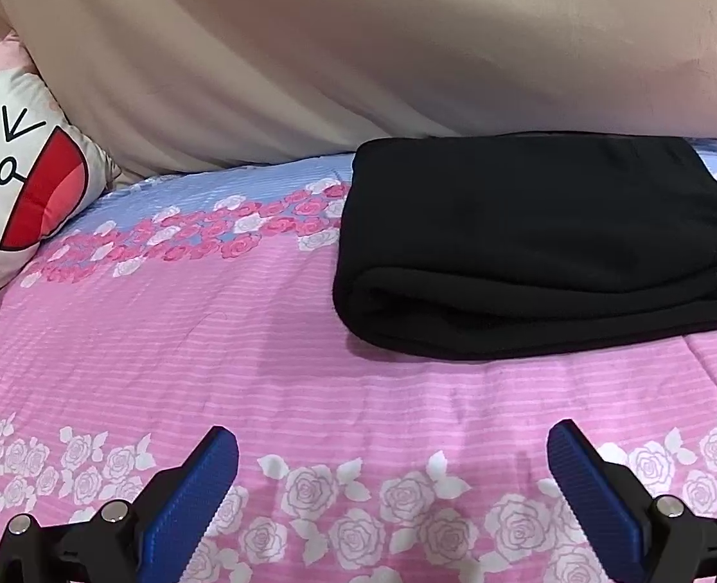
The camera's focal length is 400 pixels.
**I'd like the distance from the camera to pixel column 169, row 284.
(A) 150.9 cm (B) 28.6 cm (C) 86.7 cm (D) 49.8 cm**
B

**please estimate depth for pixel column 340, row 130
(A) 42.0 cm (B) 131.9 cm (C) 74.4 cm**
A

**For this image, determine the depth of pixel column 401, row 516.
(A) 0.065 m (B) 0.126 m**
B

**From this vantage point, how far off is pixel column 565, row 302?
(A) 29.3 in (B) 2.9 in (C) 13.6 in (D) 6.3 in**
D

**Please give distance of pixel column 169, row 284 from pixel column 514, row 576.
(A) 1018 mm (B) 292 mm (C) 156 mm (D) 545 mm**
B

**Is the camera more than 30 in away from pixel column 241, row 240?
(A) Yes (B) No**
B

